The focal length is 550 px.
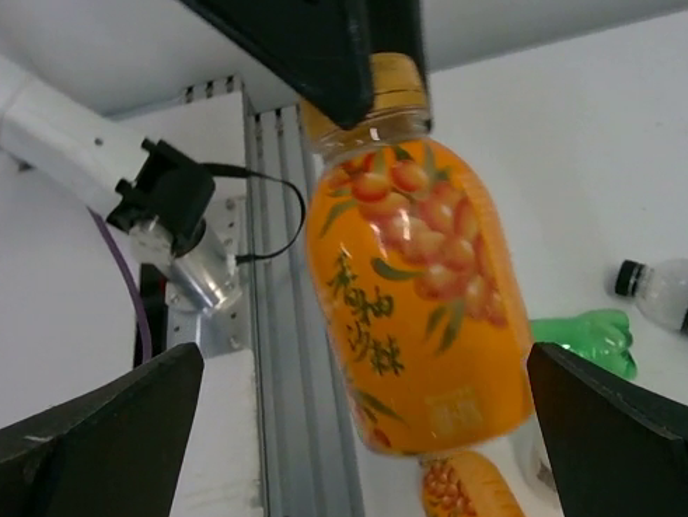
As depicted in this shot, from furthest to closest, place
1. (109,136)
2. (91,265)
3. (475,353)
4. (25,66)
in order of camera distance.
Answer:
(25,66) → (91,265) → (109,136) → (475,353)

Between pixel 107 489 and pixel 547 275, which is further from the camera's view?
pixel 547 275

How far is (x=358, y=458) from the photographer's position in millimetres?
455

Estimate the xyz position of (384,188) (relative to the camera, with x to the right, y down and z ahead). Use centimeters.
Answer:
(1.1, -1.9, 15.3)

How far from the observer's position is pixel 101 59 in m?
0.745

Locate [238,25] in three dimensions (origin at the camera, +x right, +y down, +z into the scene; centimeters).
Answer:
(-3.1, -6.9, 16.5)

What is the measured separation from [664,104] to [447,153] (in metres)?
0.565

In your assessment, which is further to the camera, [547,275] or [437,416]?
[547,275]

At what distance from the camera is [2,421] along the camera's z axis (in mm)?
548

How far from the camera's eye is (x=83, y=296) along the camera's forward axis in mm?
617

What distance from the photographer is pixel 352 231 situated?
0.154 meters

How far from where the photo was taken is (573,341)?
0.409 meters

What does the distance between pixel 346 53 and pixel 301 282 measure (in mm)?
428

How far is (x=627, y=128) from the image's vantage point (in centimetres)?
59.0

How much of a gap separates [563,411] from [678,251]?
459mm

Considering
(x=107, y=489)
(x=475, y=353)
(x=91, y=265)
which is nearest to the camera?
(x=107, y=489)

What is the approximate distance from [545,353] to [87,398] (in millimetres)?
104

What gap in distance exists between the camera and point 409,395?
0.153 metres

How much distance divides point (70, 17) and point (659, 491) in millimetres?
798

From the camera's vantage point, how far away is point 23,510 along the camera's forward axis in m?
0.076

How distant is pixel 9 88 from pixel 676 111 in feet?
2.090

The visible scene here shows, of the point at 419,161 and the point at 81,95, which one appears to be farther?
the point at 81,95

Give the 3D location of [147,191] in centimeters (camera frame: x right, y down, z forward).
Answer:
(-16.0, -5.5, 45.9)
